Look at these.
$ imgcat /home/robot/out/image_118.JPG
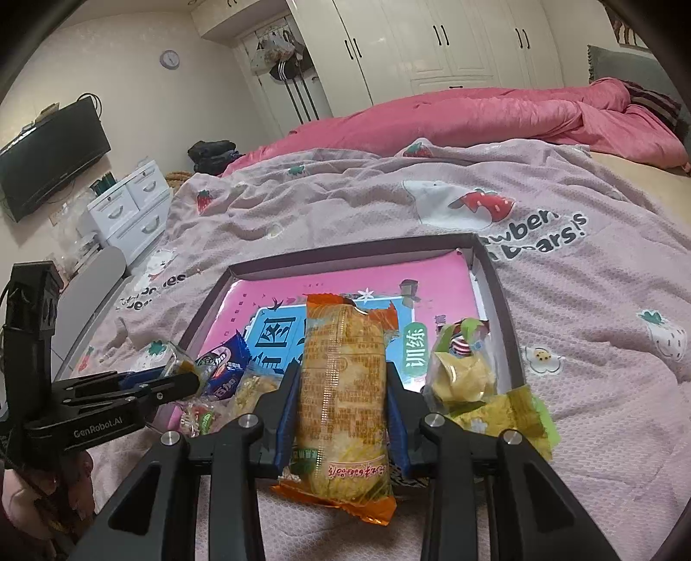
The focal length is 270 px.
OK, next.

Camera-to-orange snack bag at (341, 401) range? about 97 millimeters
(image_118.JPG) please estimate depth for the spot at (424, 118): about 506 millimeters
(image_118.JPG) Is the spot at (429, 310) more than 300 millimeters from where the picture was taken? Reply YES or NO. NO
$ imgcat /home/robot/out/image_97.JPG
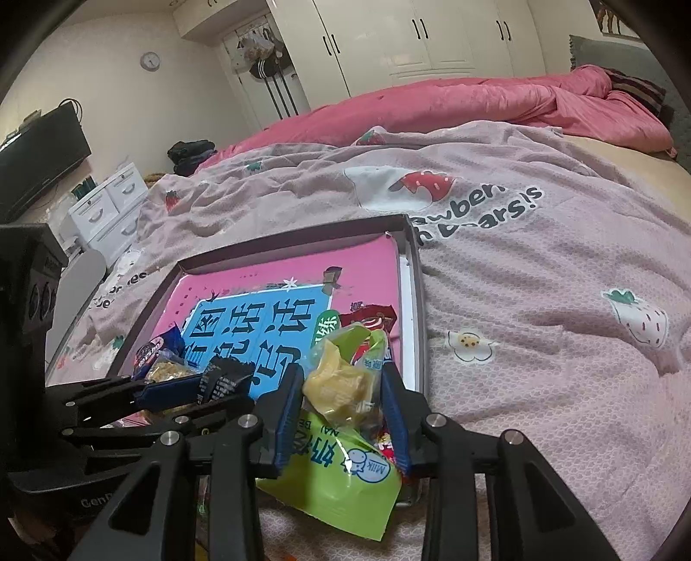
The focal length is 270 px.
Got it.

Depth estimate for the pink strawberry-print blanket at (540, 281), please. about 155 millimeters
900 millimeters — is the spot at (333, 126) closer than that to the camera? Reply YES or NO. YES
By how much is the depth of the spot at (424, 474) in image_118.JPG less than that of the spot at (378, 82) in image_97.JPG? 1676 millimeters
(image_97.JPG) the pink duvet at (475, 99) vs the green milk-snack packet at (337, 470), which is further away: the pink duvet
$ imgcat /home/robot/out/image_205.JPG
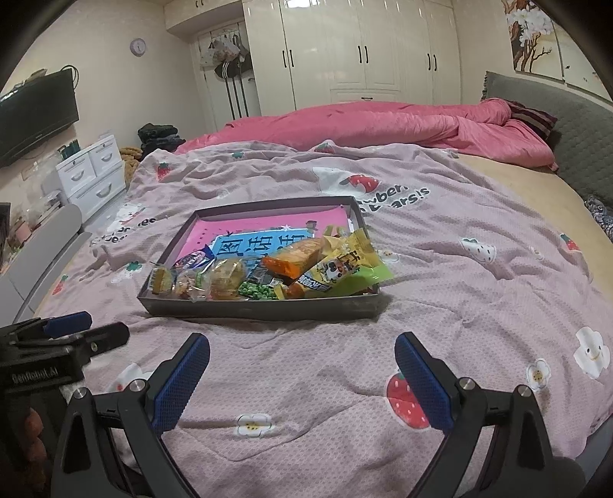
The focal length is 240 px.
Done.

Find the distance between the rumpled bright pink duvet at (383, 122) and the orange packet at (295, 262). about 728 millimeters
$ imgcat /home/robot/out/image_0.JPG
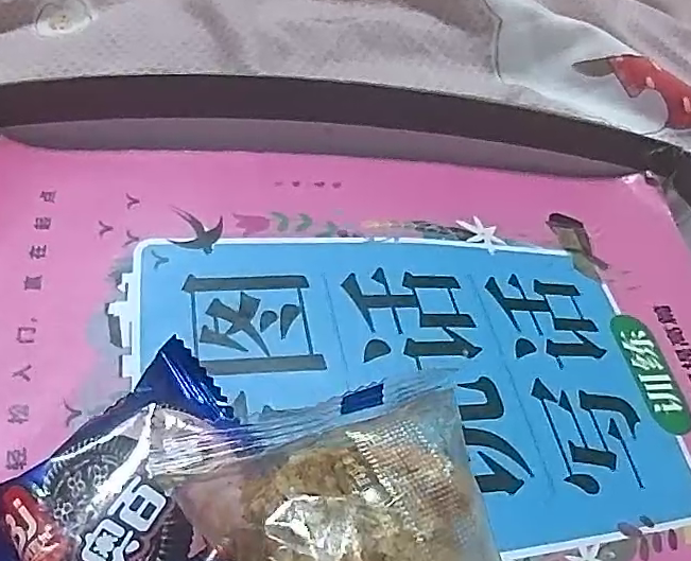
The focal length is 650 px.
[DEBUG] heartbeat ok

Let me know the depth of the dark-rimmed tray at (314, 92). about 240 millimeters
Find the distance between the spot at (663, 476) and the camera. about 179 millimeters
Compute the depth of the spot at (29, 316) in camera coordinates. about 172 millimeters
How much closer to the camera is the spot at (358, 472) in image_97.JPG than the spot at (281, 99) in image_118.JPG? 2359 millimeters
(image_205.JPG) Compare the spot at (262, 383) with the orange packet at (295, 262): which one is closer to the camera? the spot at (262, 383)
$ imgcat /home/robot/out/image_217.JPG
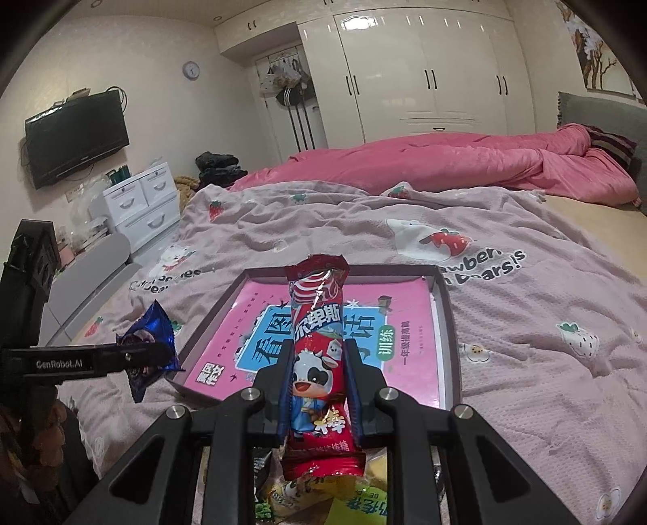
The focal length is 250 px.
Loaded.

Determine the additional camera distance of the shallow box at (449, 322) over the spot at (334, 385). about 140 millimeters
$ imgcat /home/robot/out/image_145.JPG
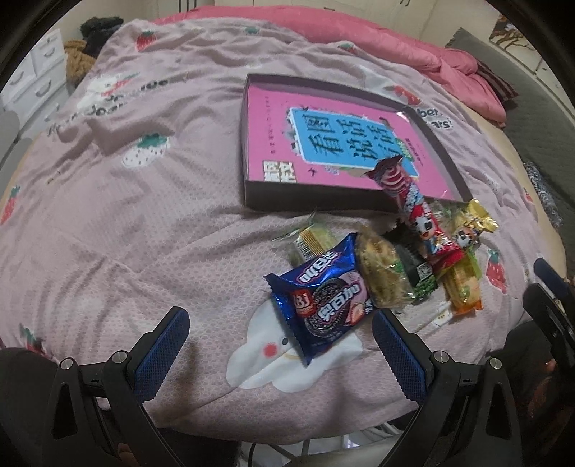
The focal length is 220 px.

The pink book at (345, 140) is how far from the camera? about 250 millimeters
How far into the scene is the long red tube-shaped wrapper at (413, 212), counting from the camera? about 157 millimeters
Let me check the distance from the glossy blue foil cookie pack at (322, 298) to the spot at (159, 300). about 117 millimeters
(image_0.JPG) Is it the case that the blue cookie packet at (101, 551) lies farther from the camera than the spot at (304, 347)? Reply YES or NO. NO
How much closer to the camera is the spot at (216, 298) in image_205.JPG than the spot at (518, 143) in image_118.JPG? 84 millimeters
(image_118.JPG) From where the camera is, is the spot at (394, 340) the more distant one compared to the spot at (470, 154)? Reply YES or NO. NO
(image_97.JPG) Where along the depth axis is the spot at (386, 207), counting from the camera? about 294 millimeters
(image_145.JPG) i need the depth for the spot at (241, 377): about 132 millimeters
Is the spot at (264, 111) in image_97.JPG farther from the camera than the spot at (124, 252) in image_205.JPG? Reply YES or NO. YES
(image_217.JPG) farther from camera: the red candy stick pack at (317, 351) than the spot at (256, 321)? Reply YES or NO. NO
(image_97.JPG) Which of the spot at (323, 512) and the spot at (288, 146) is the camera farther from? the spot at (288, 146)
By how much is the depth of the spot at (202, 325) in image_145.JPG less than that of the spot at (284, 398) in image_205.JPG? 45 millimeters
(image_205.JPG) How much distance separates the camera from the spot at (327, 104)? about 2110 millimeters
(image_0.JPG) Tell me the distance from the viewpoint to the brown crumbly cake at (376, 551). about 93 millimeters
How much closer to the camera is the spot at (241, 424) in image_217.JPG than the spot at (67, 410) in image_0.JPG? 93 millimeters
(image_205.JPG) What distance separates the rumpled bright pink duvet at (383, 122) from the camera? about 685 millimeters
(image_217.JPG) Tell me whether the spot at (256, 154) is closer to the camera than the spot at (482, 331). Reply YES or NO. NO
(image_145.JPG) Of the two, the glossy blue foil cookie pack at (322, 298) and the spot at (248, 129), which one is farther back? the spot at (248, 129)
